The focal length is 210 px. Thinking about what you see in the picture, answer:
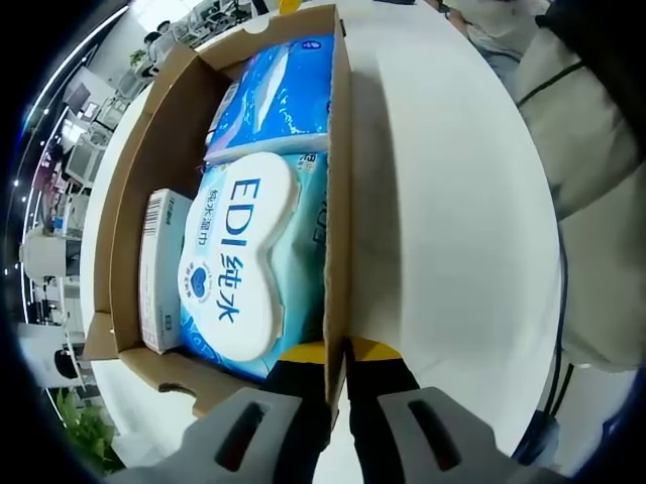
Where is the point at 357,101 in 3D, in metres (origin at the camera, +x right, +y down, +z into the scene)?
(0.021, -0.134, 0.165)

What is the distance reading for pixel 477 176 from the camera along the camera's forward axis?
0.440 ft

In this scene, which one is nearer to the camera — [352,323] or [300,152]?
[300,152]

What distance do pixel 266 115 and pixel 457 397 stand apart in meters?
0.243

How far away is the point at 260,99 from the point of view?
11.7cm

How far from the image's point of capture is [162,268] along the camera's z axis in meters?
0.109

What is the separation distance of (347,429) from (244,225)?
0.553 ft

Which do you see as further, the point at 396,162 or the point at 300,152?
the point at 396,162

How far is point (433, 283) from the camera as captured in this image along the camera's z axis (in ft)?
0.429

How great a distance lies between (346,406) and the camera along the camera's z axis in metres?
0.128

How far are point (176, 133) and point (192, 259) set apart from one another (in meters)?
0.127

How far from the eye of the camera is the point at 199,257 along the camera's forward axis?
0.101m

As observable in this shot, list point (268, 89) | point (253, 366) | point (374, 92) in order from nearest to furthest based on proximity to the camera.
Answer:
point (253, 366)
point (268, 89)
point (374, 92)

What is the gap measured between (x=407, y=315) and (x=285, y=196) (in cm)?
10.5

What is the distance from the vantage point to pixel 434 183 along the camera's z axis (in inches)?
5.53

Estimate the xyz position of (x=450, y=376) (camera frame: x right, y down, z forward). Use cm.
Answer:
(8.4, 9.5, 11.6)

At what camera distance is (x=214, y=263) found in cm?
9.7

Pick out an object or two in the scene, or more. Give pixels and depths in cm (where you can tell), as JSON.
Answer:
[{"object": "white tabletop", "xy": [454, 222], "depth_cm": 13.4}, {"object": "barcode", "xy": [152, 217], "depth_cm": 11.0}, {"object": "brown cardboard shoe box", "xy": [339, 183]}, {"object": "white oval flip lid", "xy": [237, 267], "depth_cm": 9.4}]
